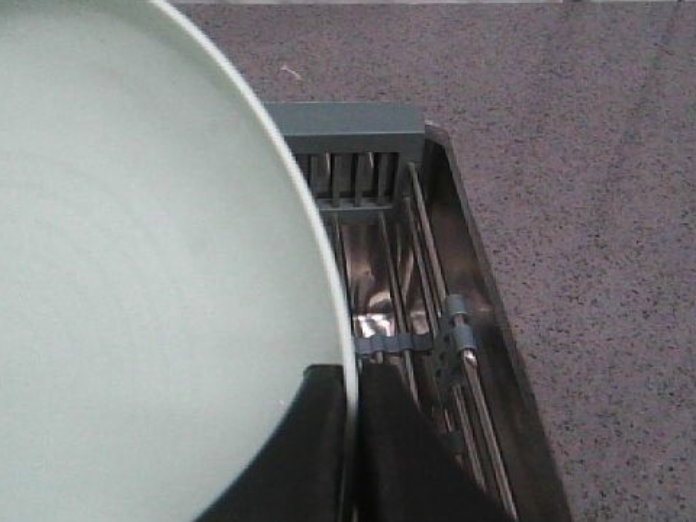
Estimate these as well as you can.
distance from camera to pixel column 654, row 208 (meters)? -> 0.442 m.
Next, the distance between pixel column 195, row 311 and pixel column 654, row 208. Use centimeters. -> 37.4 cm.
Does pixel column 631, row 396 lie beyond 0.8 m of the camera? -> Nope.
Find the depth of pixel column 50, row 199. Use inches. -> 5.9 in.
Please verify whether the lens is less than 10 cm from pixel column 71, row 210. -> Nope.
